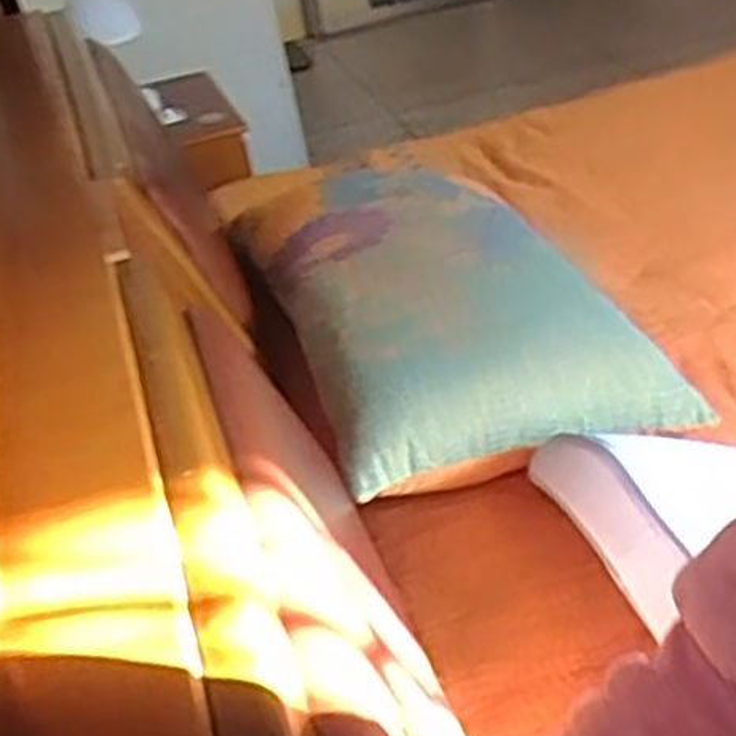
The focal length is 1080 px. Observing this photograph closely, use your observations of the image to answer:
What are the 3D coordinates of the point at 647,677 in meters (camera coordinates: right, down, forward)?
(0.090, 0.099, 0.343)

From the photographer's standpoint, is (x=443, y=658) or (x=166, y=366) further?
(x=443, y=658)

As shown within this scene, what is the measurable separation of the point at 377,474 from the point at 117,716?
479mm

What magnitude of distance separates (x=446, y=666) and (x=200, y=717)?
442 mm

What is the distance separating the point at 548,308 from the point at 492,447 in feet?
0.575

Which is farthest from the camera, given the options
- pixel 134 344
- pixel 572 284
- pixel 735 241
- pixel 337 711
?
pixel 735 241

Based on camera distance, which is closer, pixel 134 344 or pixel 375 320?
pixel 134 344

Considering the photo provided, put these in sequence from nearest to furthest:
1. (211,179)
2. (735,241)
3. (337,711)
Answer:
(337,711), (735,241), (211,179)

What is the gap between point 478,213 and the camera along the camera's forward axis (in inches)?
52.47

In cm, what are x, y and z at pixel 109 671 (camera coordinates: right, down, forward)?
(-12.8, 15.1, 55.6)

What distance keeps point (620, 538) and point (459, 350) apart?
11.39 inches

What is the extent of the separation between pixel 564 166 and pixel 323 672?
1.258 metres

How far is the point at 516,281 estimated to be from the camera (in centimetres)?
117.9

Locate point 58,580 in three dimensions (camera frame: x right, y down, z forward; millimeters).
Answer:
(-169, 116, 615)

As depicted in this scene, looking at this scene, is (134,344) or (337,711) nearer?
(337,711)

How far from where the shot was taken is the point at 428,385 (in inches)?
40.58

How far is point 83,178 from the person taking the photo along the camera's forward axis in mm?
1071

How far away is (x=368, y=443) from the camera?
3.279ft

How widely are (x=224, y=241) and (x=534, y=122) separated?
650mm

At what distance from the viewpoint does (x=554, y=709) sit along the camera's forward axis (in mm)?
875

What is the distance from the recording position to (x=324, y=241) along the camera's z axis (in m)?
1.273

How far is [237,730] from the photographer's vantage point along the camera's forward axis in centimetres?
53.0

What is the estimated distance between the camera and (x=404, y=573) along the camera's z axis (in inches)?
40.21
